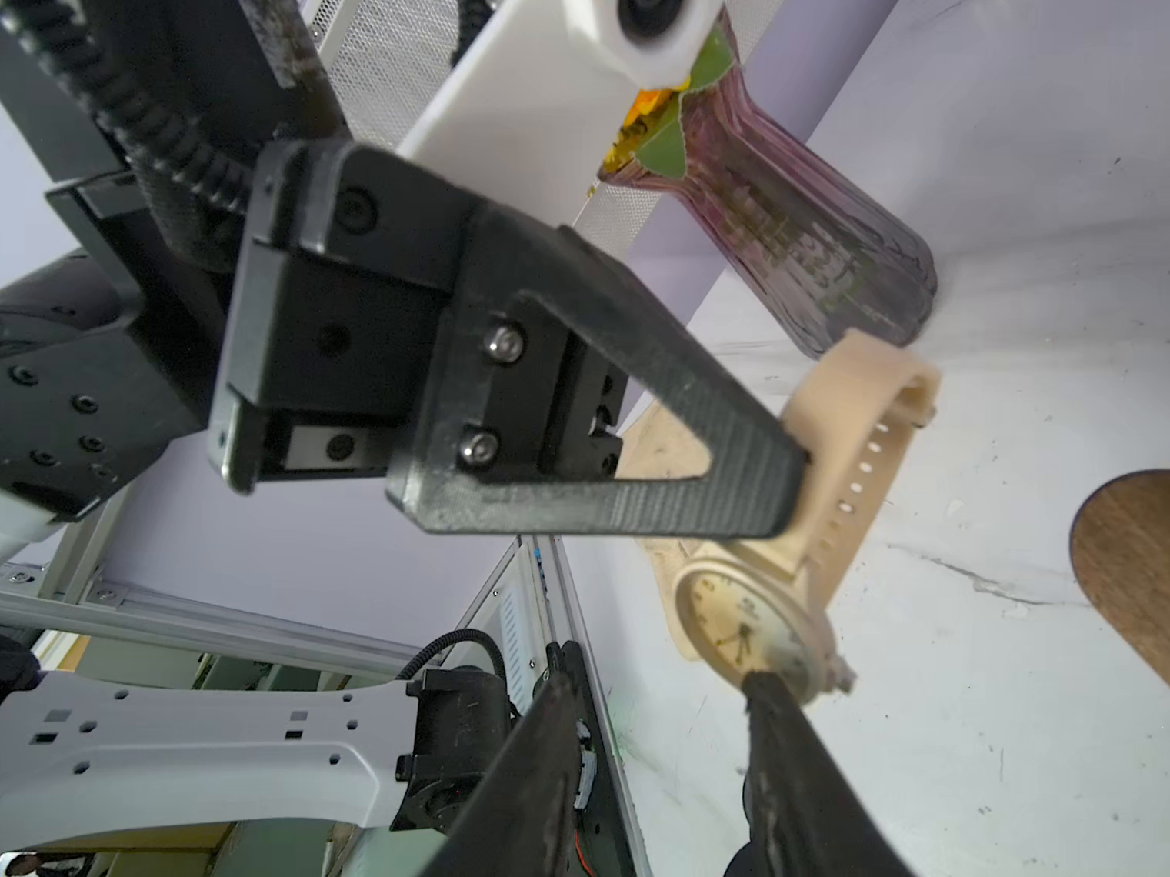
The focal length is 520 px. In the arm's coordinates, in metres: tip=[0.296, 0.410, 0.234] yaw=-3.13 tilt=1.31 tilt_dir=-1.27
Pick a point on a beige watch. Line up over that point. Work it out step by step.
Beige watch: pixel (741, 634)
Where the gripper would land: (1063, 810)
Gap right in the image ≈ 0.017 m (measured in the arm's xy plane; from this camera angle, the point appears left of the landing spot)
Gap up in the image ≈ 0.009 m
Image right, in the arm's axes = (cos(yaw), sin(yaw)) = (cos(-3.13), sin(-3.13)) = (-1.000, -0.012)
Image up, in the arm's axes = (-sin(yaw), cos(yaw)) = (0.012, -1.000)
Move = gap right × image right + gap up × image up = 0.017 × (-1.000, -0.012) + 0.009 × (0.012, -1.000) = (-0.017, -0.009) m
New position = tip + move = (0.296, 0.410) + (-0.017, -0.009) = (0.279, 0.401) m
Length of the move = √((-0.017)² + (-0.009)²) = 0.019 m
Already lined up (within 0.02 m)? 0.019 < 0.02, so yes
